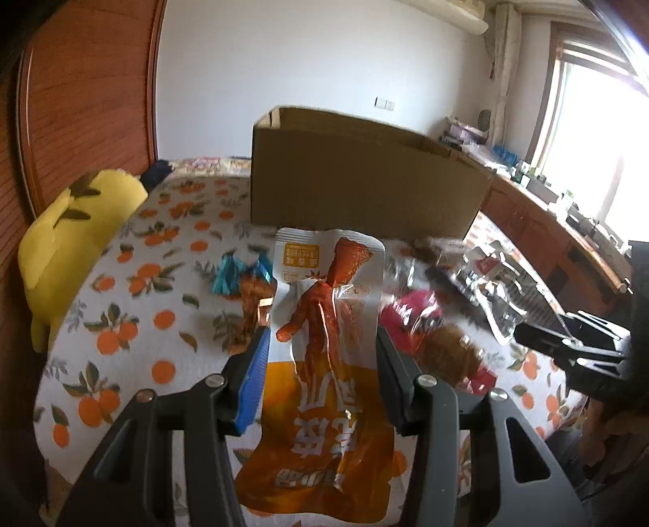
Question: Which is nearer to the camera, would you say: the surface at (132,125) or the surface at (319,426)?
Answer: the surface at (319,426)

Question: What is the depth value of the surface at (263,289)? I need it in inches. Roughly is fine.
Answer: 7 inches

Question: What's the camera depth reading for the surface at (487,303)? I need it in inches. Roughly is fine.
Answer: 9 inches

Question: Where along the depth axis is the surface at (411,171), counting from the camera? I need it in inches. Roughly is fine.
Answer: 10 inches

Question: The surface at (327,399) or the surface at (359,106), farther from camera?
Answer: the surface at (359,106)

Question: distance from the surface at (263,289) to the surface at (132,125)? I need it in inches. Roughly is fine.
Answer: 39 inches

Question: The surface at (487,303) to the surface at (411,171), how far? I need it in inches. Roughly is fine.
Answer: 7 inches

Question: What is the true 3D distance from the surface at (359,106) to the surface at (327,399)? I need it in inches. Roughly is fine.
Answer: 83 inches

